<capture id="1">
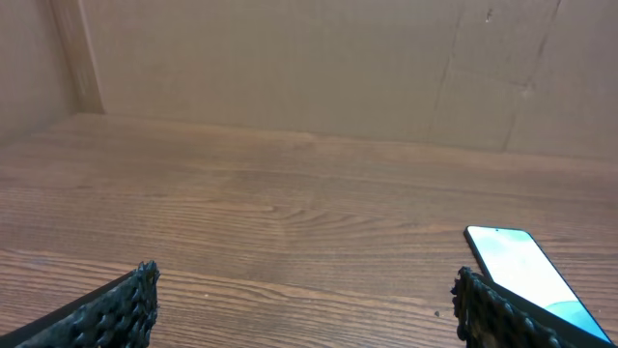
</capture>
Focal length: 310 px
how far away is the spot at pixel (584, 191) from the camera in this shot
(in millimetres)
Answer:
480
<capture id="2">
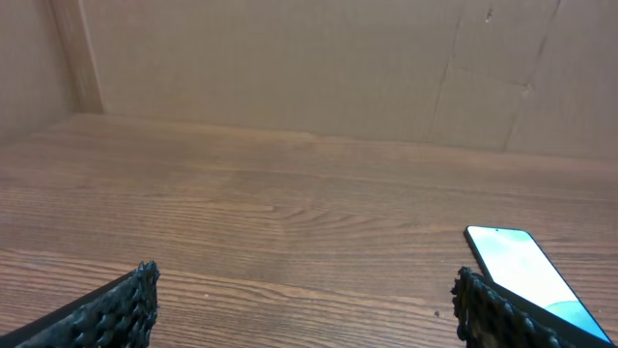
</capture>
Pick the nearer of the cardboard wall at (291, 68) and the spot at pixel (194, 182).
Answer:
spot at pixel (194, 182)
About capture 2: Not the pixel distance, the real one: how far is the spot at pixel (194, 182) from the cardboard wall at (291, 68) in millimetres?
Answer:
268
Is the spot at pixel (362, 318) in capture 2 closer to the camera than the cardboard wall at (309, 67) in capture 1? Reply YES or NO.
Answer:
YES.
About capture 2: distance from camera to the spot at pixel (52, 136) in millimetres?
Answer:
564
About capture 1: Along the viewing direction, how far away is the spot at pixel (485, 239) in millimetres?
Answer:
361
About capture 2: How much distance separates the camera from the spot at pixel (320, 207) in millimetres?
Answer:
411
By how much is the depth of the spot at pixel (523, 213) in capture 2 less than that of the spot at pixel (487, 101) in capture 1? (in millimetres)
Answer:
135
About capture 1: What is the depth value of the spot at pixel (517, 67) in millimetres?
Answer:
529
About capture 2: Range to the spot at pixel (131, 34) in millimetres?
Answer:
571
